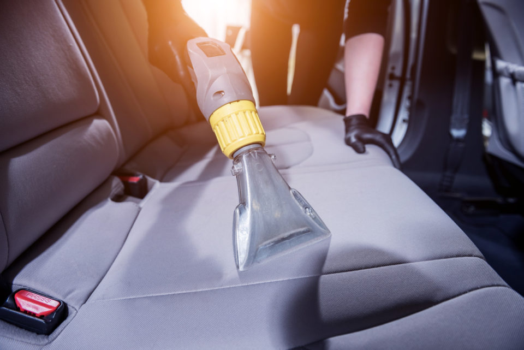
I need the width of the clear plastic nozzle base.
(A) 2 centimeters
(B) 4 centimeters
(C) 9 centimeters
(C) 9 centimeters
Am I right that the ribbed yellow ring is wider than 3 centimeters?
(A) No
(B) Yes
(B) Yes
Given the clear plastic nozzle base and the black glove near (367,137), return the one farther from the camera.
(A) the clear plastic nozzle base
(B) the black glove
(B) the black glove
